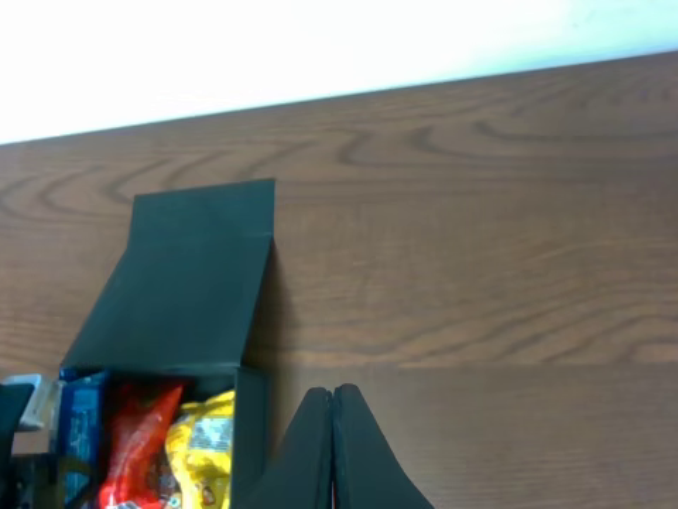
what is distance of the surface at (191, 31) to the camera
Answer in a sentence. In this image, the depth of the surface at (191, 31) is roughly 53.7 centimeters.
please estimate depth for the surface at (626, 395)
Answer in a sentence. The surface at (626, 395) sits 43.1 centimeters from the camera.
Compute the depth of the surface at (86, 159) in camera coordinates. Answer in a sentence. The surface at (86, 159) lies at roughly 66.0 centimeters from the camera.
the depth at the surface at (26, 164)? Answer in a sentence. The camera depth at the surface at (26, 164) is 68.0 centimeters.
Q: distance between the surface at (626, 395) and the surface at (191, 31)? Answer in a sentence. In the real scene, the surface at (626, 395) and the surface at (191, 31) are separated by 60.4 centimeters, point to point.
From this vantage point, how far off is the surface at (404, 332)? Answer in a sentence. The picture puts the surface at (404, 332) at a depth of 48.9 centimeters.
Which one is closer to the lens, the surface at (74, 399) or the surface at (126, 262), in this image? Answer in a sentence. Of the surface at (74, 399) and the surface at (126, 262), the camera is closer to the surface at (74, 399).
